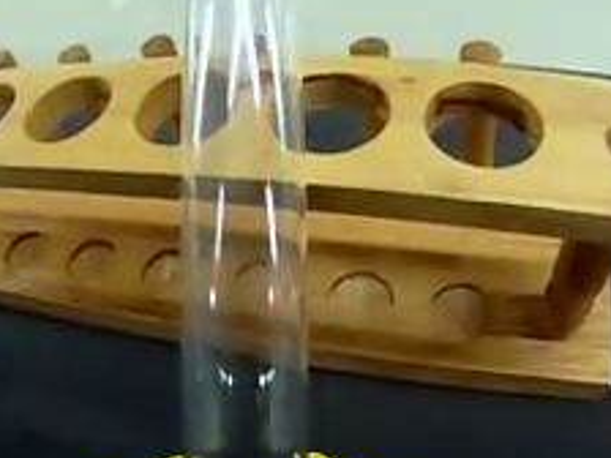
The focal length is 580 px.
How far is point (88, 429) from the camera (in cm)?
16.9
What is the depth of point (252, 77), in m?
0.10
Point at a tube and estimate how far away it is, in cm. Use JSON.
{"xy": [246, 342], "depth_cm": 9.3}
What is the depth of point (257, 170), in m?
0.09
